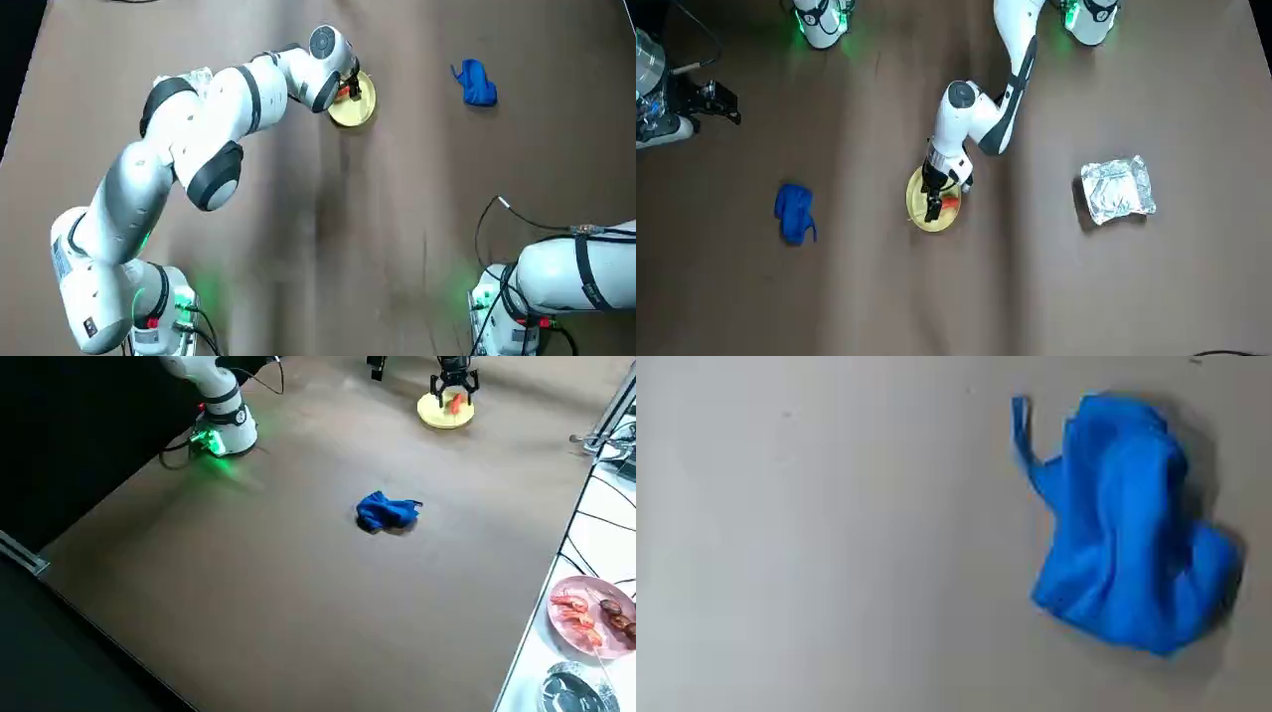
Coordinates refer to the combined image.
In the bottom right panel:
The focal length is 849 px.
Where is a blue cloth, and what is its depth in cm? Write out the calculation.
Pixel: (1128, 540)
Endpoints: (1116, 393), (1145, 649)
Apparent size = √((1145 − 1116)² + (649 − 393)²) = 258 px
True size ≈ 15.6 cm
Depth = focal length × true size ÷ apparent size = 849 × 15.6 ÷ 258 = 51.3 cm
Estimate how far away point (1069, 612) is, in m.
0.532
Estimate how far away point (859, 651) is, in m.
0.565
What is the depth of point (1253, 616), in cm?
55.3
